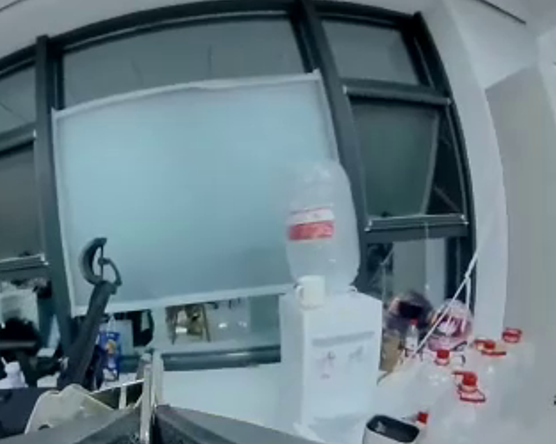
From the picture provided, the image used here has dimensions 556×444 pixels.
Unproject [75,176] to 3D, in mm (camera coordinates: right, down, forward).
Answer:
(-1104, -315, 1244)

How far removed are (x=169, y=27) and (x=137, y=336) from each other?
6.552 ft

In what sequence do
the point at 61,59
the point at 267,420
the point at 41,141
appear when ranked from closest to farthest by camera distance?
the point at 267,420 < the point at 41,141 < the point at 61,59

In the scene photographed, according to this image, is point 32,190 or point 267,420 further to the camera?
point 32,190

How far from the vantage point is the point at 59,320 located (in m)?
1.054

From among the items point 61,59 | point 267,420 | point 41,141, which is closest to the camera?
point 267,420

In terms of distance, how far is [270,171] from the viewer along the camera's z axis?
1556mm

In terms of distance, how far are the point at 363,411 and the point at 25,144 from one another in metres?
2.175

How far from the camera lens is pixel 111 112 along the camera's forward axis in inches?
52.44

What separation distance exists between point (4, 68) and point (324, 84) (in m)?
2.094

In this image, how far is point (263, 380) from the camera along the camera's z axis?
1277mm

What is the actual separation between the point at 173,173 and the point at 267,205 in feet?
1.783

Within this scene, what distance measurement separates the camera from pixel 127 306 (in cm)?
127.3

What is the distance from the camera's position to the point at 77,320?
44.86 inches

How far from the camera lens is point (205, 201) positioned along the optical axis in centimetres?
144.3

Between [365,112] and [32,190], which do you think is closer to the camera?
[32,190]

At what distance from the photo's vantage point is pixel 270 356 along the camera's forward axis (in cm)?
146.9

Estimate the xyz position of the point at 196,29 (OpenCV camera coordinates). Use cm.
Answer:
(-41.2, -127.3, 158.9)

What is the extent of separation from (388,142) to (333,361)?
1.412 meters

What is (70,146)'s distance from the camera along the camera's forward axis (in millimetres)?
1246

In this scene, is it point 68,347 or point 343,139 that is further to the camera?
point 343,139

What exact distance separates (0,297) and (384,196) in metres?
2.535

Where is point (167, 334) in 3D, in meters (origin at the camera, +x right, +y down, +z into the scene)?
(-0.614, 0.666, 1.399)
